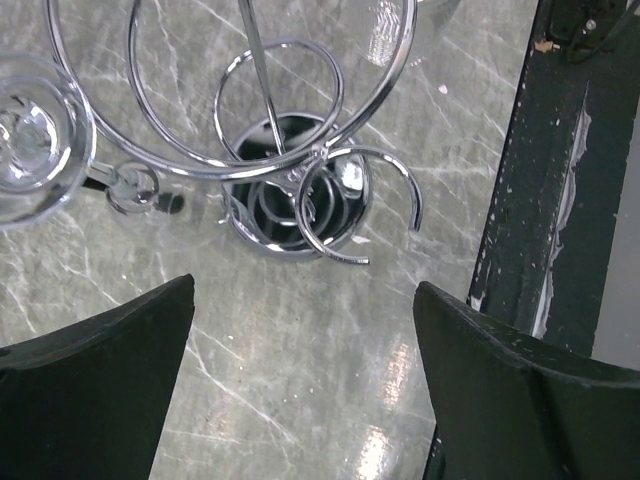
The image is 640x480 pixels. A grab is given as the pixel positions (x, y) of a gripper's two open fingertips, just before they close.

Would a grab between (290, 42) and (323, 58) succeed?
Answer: No

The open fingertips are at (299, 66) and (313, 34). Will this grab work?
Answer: Yes

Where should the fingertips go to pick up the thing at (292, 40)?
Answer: [[293, 68], [319, 31]]

